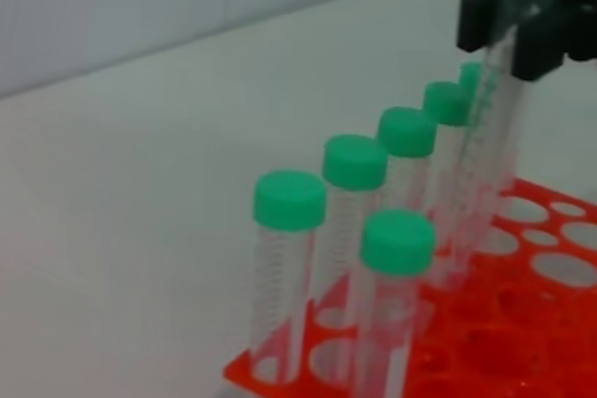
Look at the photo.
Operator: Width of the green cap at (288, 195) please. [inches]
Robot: ~0.8 inches
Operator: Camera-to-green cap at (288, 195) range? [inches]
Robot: ~11.3 inches
